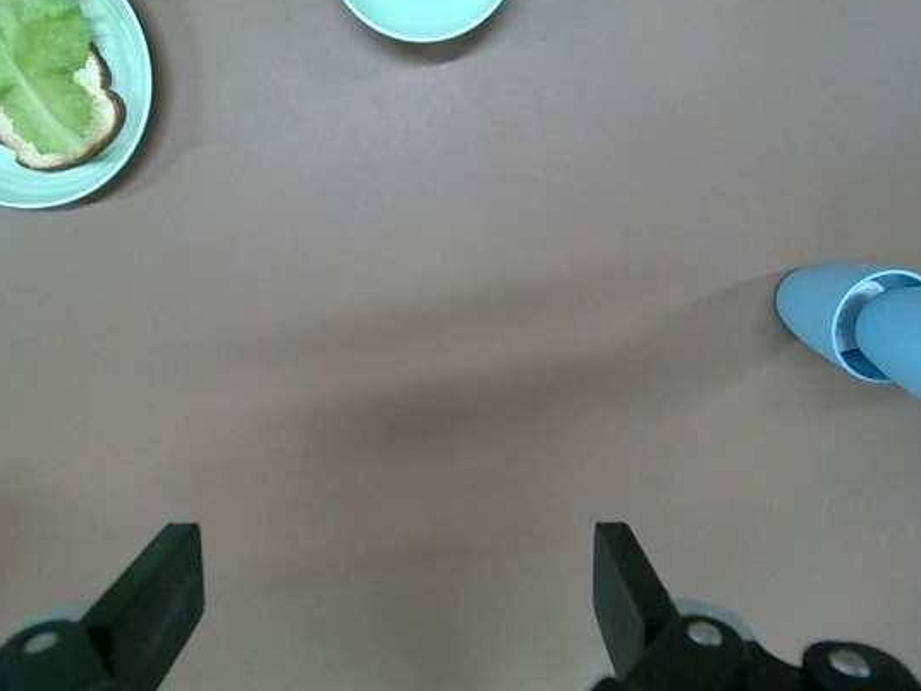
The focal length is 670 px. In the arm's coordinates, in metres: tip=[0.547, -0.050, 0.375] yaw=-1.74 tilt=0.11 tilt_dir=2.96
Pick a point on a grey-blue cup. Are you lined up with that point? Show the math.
Grey-blue cup: at (823, 296)
Going straight down, the gripper lands at: (429, 269)
Gap right in the image ≈ 0.279 m
Gap up in the image ≈ -0.011 m
Image right, in the arm's axes = (cos(yaw), sin(yaw)) = (cos(-1.74), sin(-1.74)) = (-0.168, -0.986)
Image up, in the arm's axes = (-sin(yaw), cos(yaw)) = (0.986, -0.168)
Move = gap right * image right + gap up * image up = 0.279 * (-0.168, -0.986) + (-0.011) * (0.986, -0.168) = (-0.058, -0.273) m
Target = tip + move = (0.547, -0.050) + (-0.058, -0.273) = (0.489, -0.323) m
Distance to move = sqrt((-0.058)^2 + (-0.273)^2) = 0.279 m
Lined up (within 0.02 m)? 0.279 >= 0.02, so no
